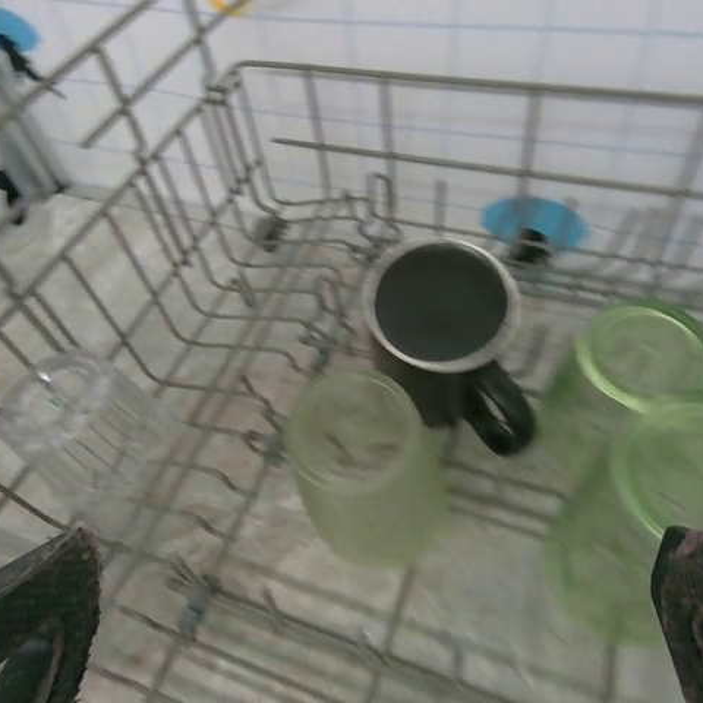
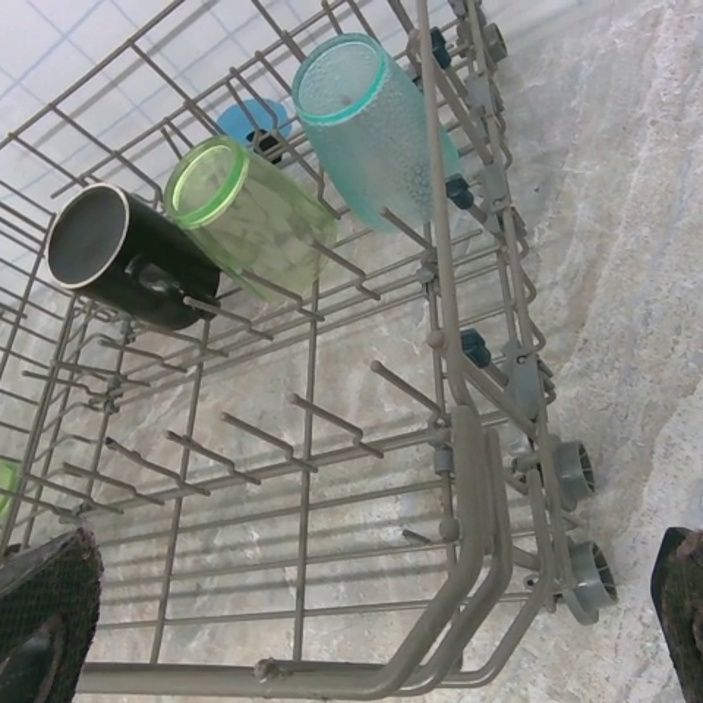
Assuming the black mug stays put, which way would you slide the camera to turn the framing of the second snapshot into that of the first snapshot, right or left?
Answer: left
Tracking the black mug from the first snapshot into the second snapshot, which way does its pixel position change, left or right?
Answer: left
